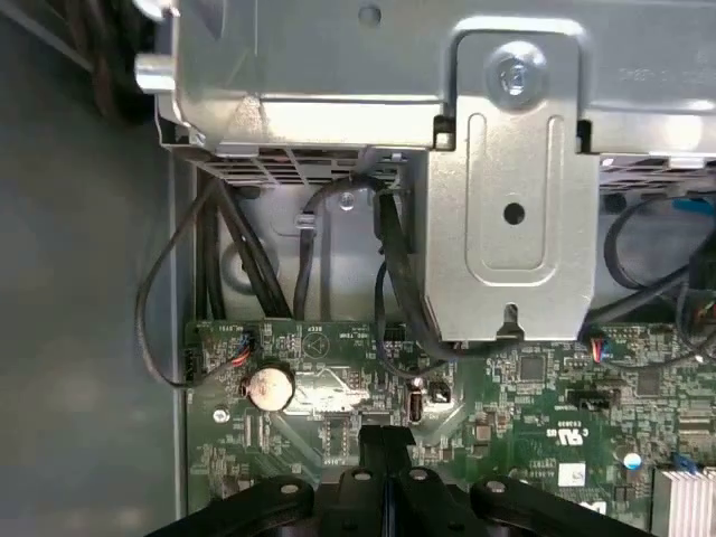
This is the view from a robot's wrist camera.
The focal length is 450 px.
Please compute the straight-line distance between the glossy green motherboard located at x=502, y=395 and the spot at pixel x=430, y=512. About 0.134 m, straight-line.
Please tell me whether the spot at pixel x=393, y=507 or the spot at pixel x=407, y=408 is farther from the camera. Probably the spot at pixel x=407, y=408.
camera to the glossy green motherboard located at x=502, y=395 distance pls That's 0.212 m.
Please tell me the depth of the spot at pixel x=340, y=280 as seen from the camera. Roughly 0.220 m.
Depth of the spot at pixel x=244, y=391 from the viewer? Around 0.207 m.
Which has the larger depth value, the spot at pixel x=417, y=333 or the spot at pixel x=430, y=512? The spot at pixel x=417, y=333 lies farther out.
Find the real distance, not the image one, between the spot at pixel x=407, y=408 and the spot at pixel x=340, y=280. About 0.069 m apart.
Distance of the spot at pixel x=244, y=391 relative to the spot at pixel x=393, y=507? Close to 0.115 m.
